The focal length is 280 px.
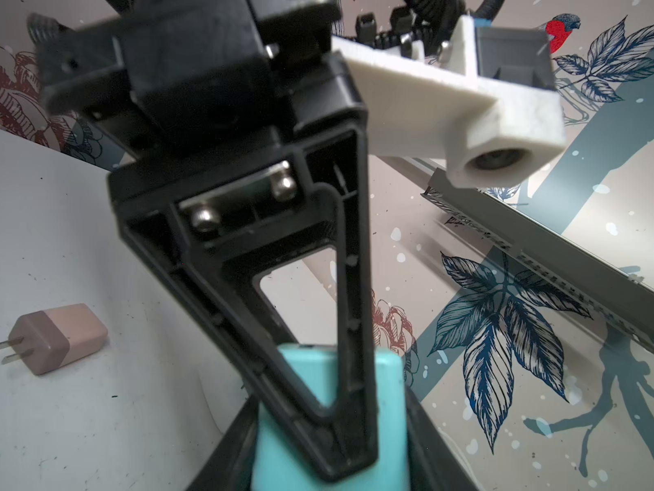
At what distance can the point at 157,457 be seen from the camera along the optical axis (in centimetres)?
22.3

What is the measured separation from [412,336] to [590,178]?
47.4 centimetres

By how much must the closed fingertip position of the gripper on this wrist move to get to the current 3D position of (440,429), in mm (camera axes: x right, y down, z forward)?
(240, 312, 486)

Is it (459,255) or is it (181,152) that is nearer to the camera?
(181,152)

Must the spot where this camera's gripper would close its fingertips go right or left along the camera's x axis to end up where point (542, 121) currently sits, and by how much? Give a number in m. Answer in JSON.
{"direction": "right", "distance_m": 0.069}

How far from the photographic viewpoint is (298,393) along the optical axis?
67 mm

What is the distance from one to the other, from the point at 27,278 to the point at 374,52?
0.366m

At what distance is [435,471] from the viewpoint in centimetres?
6.2

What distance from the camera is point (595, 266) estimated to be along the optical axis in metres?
0.384

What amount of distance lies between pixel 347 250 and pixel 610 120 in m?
0.777

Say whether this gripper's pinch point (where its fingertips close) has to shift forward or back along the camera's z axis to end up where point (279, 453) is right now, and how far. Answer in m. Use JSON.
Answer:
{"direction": "back", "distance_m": 0.023}

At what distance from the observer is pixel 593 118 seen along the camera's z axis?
557 mm

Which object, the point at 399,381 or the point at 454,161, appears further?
the point at 454,161

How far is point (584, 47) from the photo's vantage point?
58.9 cm

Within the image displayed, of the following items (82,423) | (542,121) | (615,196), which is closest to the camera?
(542,121)

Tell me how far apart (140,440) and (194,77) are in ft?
0.903

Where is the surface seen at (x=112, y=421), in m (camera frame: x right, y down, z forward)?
(-0.170, 0.130, 0.223)

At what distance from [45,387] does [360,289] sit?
0.920 feet

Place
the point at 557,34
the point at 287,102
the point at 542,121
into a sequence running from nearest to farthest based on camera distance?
the point at 287,102
the point at 542,121
the point at 557,34

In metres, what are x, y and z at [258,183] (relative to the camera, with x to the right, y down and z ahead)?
(-0.016, -0.014, 0.064)

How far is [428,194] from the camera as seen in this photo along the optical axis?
22.56 inches

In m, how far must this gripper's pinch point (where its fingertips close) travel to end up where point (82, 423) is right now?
0.229

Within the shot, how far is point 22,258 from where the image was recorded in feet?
0.924

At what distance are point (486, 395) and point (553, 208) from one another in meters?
0.383

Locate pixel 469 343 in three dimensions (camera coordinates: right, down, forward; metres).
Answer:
(0.308, 0.196, 0.592)

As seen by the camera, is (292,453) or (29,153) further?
(29,153)

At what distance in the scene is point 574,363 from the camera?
0.496 meters
